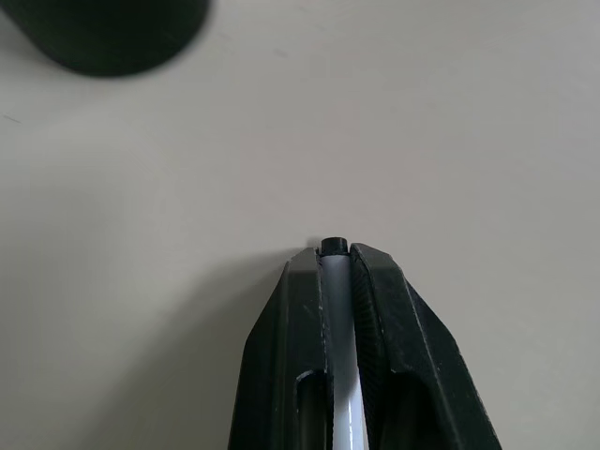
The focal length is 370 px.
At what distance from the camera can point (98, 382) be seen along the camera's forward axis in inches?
3.23

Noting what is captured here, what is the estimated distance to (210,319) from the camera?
0.294ft

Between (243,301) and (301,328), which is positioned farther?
(243,301)

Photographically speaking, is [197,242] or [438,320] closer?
[438,320]

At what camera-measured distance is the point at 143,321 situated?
0.288 ft

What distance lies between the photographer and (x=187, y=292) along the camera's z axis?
0.300 feet

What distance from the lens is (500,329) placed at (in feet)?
0.304

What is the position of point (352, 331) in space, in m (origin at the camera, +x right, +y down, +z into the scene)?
(0.012, 0.025, 0.088)

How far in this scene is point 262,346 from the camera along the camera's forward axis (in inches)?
2.59

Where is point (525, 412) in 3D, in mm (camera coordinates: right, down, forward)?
(53, 44, 88)

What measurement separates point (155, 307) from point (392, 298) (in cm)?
5.6

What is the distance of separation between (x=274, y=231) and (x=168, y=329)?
3.5cm

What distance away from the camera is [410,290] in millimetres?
76

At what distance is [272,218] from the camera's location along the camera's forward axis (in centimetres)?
9.9
